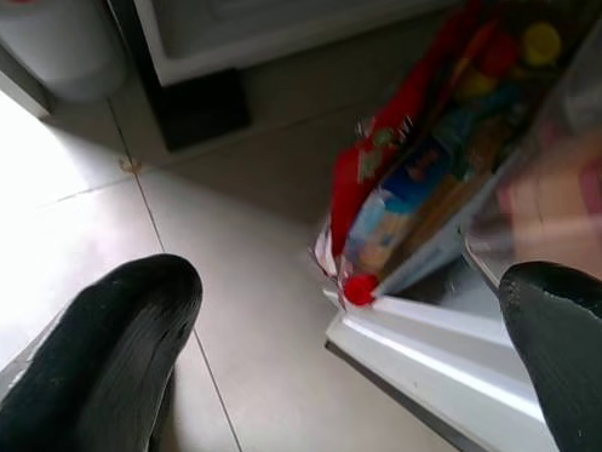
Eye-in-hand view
Prompt: Tell me whether the surface at (43, 106) is closer to the camera than the colourful red-edged packet at (405, 198).
a. No
b. Yes
Response: a.

Prompt: Find the distance between the surface at (104, 252) and the camera.
a. 62.4 centimeters
b. 106.1 centimeters
Response: a.

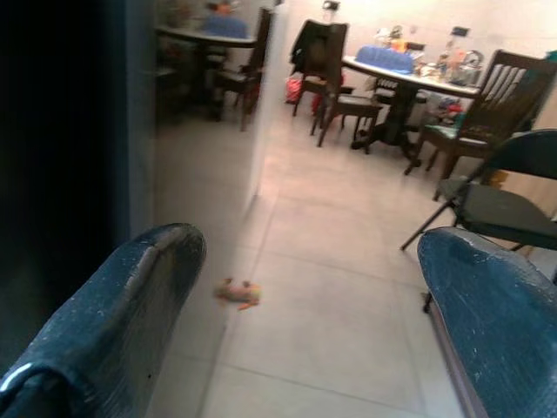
Prompt: Tell me whether the surface at (155, 306) is closer to the camera than the surface at (235, 360).
a. No
b. Yes
Response: b.

Prompt: Find the distance between the surface at (477, 282) and the camera.
a. 4.2 centimeters
b. 7.6 centimeters
c. 2.3 centimeters
Response: b.

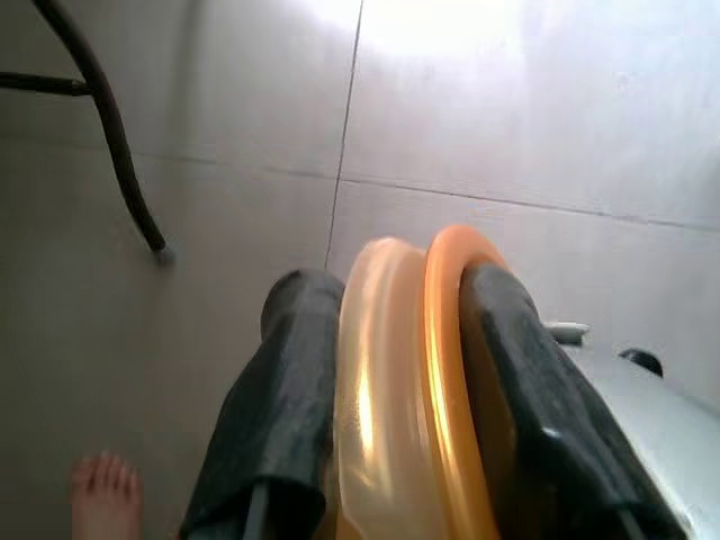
Prompt: Tell me whether the orange-lidded container at (416, 393) is closer to the camera than the surface at (471, 101).
a. No
b. Yes
Response: b.

Prompt: Find the distance between the surface at (603, 118) and the camera.
a. 129.3 centimeters
b. 64.1 centimeters
Response: b.

